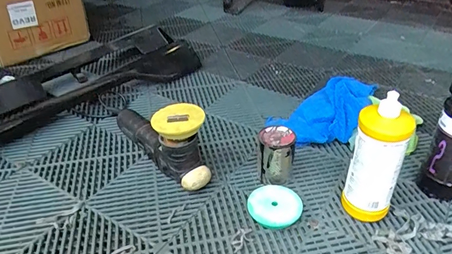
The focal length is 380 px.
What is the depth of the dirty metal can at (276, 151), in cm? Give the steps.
Opposite edges: (276, 126), (276, 184)
True size ≈ 11.8 cm
Apparent size = 184 - 126 = 58 px
Distance from the camera = focal length * true size / apparent size = 380 * 11.8 / 58 = 77.3 cm
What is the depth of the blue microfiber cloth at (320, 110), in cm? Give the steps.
Opposite edges: (265, 124), (376, 86)
True size ≈ 28.9 cm
Apparent size = sqrt((376 - 265)^2 + (124 - 86)^2) = 117 px
Distance from the camera = focal length * true size / apparent size = 380 * 28.9 / 117 = 93.9 cm
